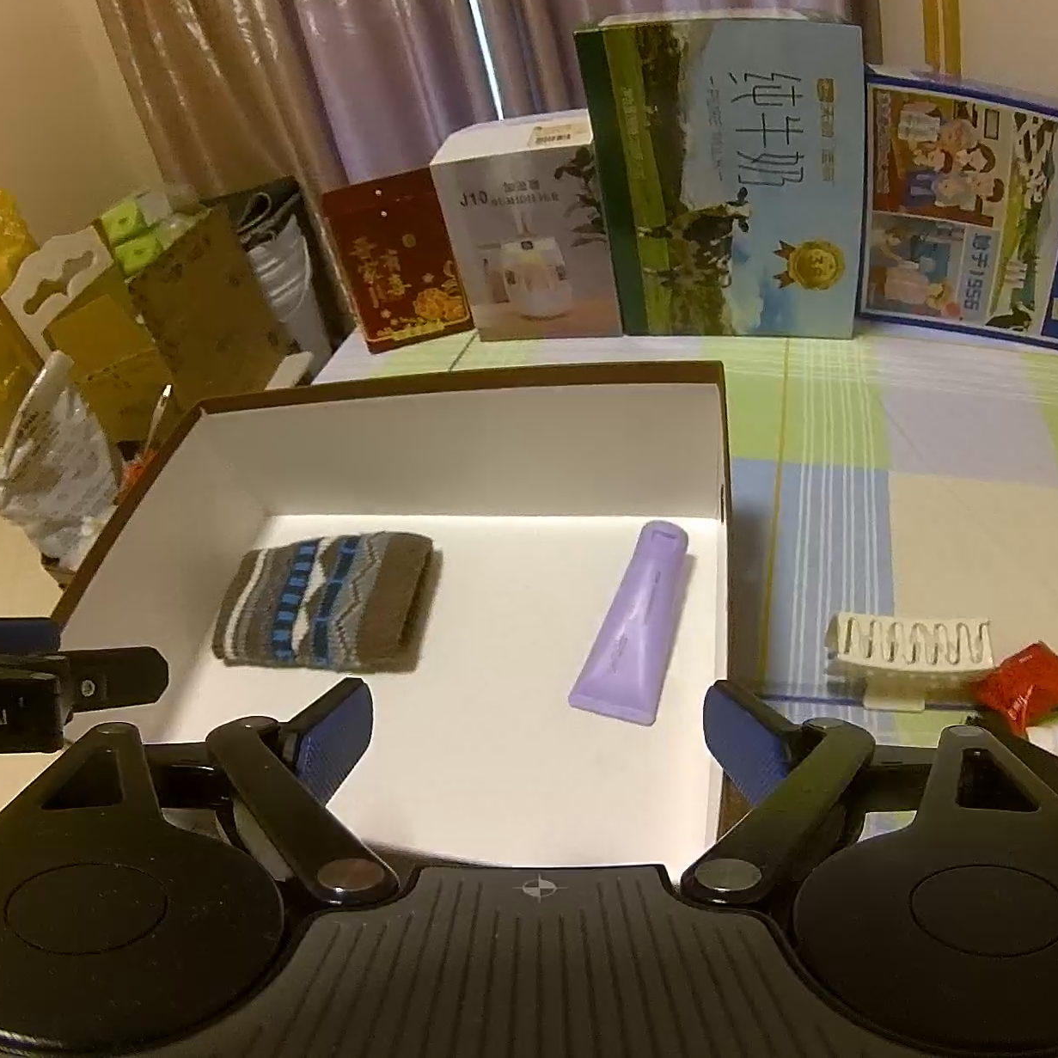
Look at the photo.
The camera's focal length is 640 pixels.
Q1. Counting items across the picture from one side, which side, left or right, should you count from for the red packet at column 389, row 229 to be counted after the purple tube?
A1. right

Q2. Where would you grab the box at column 728, row 120, its right or left side, to pull it out toward the nearest side edge of the image?
A2. right

Q3. Between the claim that the purple tube is further left than the red packet at column 389, row 229 and the claim that the red packet at column 389, row 229 is further left than the purple tube, which is correct, the first claim or the second claim?
A3. the second claim

Q4. Comparing closeness to the camera, which of these claims is a mistake: the purple tube is nearer or the red packet at column 389, row 229 is nearer?
A4. the red packet is nearer

Q5. If you need the shorter item, which of the box at column 728, row 120 or the purple tube should you not choose?
A5. the box

Q6. Which would take more copies to span the length of a table: the box at column 728, row 120 or the purple tube?
A6. the purple tube

